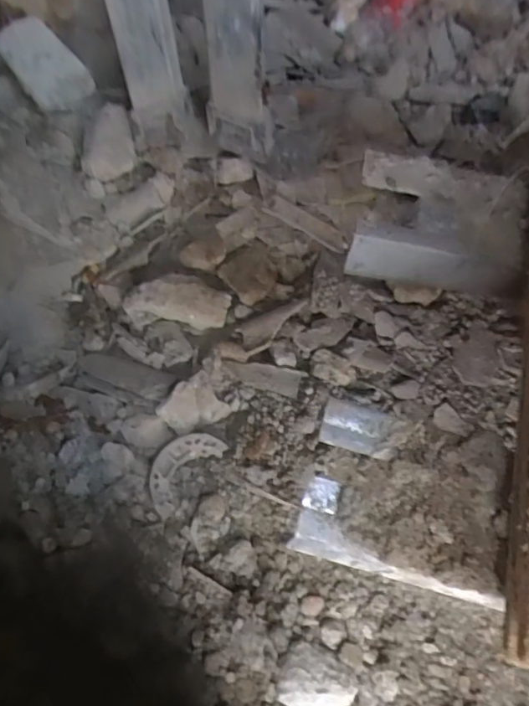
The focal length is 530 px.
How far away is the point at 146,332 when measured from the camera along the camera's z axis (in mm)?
639

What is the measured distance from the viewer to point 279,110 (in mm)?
774

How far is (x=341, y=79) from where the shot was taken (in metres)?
0.859

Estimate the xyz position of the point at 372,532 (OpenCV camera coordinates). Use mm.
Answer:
(52, 87, 256)

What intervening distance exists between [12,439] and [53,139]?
17.88 inches

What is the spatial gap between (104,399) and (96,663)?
0.867ft

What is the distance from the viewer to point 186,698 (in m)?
0.446

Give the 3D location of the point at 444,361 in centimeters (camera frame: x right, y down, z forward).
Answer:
(21.1, 1.0, 63.4)

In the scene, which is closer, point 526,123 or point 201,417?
point 201,417

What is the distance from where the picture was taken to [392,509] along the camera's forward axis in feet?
0.861

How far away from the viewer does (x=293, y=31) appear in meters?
0.920

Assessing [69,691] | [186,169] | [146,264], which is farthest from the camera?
[186,169]

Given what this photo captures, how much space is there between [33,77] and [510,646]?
32.46 inches

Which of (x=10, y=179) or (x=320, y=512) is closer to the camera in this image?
(x=320, y=512)

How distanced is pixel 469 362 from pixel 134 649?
468 millimetres

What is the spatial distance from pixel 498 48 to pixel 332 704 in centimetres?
92.9

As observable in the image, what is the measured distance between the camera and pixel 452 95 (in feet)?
2.727

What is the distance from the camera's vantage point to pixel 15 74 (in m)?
0.732

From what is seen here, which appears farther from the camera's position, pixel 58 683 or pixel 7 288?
pixel 7 288

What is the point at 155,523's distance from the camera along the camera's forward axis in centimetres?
53.2

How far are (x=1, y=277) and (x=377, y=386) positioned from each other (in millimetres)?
468

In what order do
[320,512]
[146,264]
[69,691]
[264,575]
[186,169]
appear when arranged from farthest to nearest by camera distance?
[186,169]
[146,264]
[264,575]
[69,691]
[320,512]

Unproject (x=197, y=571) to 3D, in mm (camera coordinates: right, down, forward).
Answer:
(-65, 214, 510)
